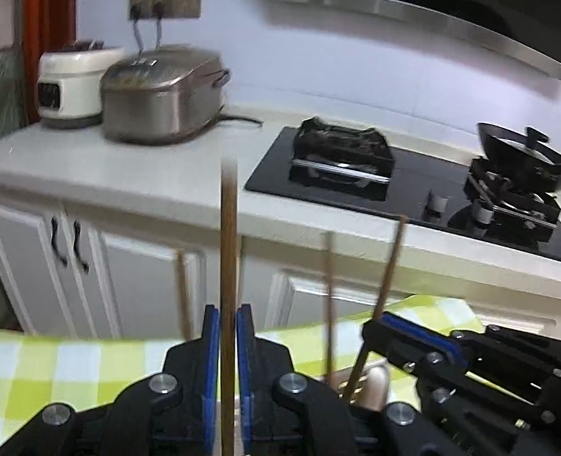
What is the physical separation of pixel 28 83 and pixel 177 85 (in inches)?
29.04

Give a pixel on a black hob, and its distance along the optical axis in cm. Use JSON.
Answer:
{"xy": [398, 188], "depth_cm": 67.7}

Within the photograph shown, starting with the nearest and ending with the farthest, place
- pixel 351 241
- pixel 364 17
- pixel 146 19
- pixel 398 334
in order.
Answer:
pixel 398 334, pixel 351 241, pixel 364 17, pixel 146 19

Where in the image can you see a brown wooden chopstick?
(228,267)

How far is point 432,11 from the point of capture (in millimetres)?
708

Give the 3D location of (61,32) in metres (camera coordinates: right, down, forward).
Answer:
(-0.755, -0.720, 0.916)

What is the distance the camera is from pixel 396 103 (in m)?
0.95

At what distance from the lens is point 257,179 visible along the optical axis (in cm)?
61.1

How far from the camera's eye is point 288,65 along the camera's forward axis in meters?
0.95

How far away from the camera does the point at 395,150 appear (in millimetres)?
912

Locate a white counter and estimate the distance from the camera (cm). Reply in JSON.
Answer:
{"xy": [118, 177], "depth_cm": 58.1}

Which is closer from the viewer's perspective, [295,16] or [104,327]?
[104,327]

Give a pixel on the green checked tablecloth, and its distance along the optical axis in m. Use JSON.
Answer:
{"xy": [5, 396], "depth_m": 0.267}

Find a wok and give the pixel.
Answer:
(527, 160)

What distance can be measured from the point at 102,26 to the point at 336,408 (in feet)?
4.27

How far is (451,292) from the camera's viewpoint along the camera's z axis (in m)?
0.55

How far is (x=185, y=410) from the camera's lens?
7.1cm

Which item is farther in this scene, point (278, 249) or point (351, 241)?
point (278, 249)

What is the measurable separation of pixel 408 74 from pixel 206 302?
2.730ft

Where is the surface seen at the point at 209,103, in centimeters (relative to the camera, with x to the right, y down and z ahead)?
(-16.8, -30.7, 80.1)

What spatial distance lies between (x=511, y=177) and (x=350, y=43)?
1.869ft

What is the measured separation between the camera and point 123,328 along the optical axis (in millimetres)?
772
